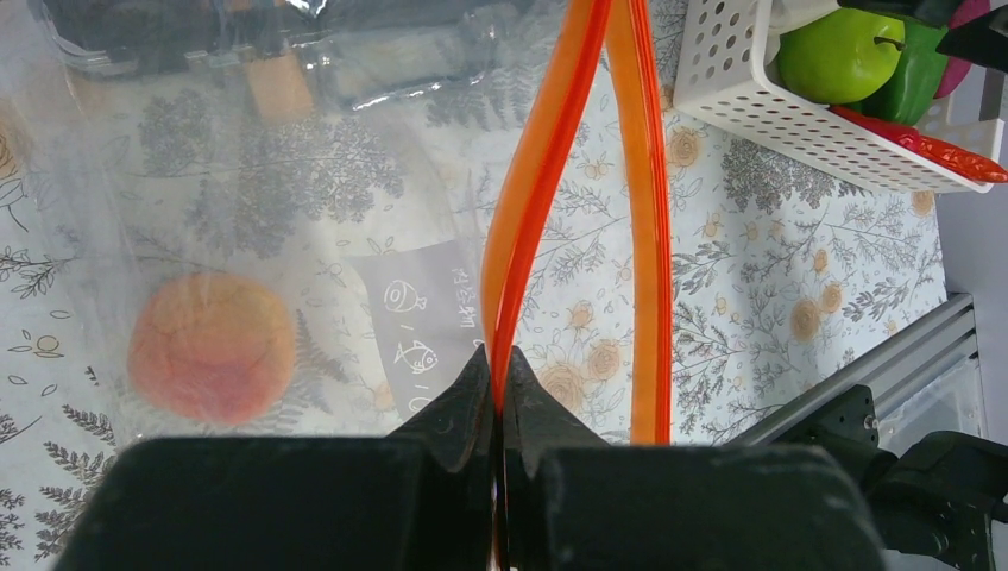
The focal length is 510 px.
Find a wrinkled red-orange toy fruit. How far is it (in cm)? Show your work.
Pixel: (212, 344)
Opposite edges: (199, 420), (228, 274)
Apparent size = √((228 - 199)² + (420 - 274)²) = 149 px
Real size ≈ 7.6 cm
Distance from the camera = focal length × real size / apparent size = 510 × 7.6 / 149 = 26.0 cm
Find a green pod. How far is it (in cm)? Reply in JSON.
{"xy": [898, 104], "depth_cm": 40.9}
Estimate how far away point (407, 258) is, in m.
0.30
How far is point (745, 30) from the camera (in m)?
0.31
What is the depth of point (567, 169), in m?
0.34
